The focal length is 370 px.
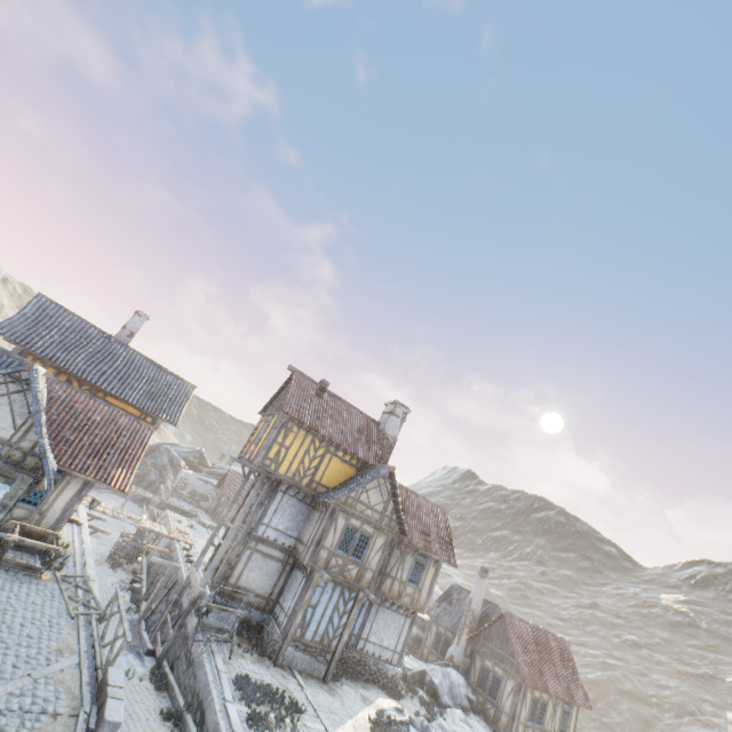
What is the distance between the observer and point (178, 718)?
41.3 ft

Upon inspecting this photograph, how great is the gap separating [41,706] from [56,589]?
6248mm

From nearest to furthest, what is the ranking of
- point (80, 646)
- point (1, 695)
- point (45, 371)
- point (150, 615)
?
point (1, 695), point (80, 646), point (45, 371), point (150, 615)

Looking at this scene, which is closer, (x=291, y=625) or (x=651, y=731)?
(x=291, y=625)

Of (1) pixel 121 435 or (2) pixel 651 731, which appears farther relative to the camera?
(2) pixel 651 731

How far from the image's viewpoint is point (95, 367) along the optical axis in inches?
838

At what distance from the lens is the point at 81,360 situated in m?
20.8

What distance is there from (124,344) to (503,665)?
31.7 metres

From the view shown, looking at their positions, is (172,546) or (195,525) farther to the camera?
(195,525)

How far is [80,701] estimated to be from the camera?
29.8 feet

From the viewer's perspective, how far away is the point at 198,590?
17141 millimetres

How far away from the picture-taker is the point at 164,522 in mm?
35188

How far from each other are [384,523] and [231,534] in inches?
310

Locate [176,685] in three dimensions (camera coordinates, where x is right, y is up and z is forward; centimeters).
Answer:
(-748, -1263, 1446)

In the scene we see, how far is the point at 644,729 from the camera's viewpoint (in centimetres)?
4309

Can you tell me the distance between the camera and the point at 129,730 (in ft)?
36.1

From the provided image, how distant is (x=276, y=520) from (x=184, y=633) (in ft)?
19.7

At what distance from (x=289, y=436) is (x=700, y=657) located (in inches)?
3443

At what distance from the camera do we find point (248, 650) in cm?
1591

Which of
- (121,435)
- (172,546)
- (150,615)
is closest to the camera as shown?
(121,435)

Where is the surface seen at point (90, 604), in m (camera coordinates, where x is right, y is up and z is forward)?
(-9.84, -8.53, 13.09)

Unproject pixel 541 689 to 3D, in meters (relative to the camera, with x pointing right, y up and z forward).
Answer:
(10.66, -19.61, 22.22)

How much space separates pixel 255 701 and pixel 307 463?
9659 millimetres
